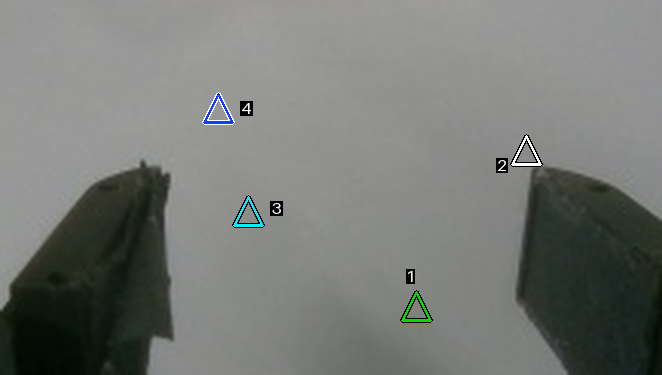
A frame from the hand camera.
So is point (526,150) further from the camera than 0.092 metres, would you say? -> Yes
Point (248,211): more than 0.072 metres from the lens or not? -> Yes
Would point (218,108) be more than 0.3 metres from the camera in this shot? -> No
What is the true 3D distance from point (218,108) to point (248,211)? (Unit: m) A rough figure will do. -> 0.03 metres
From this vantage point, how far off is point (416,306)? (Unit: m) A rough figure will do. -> 0.16 metres
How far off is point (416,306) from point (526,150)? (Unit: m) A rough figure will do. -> 0.05 metres
